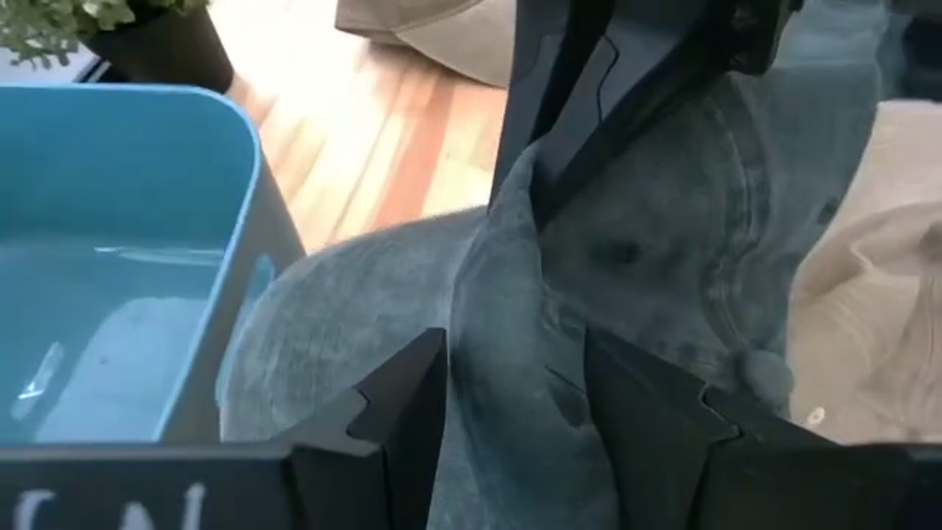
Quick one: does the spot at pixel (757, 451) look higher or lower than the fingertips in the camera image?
lower
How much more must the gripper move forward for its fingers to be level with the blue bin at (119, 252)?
about 8 inches
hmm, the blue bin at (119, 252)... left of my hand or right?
left
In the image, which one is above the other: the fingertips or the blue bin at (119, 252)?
the blue bin at (119, 252)
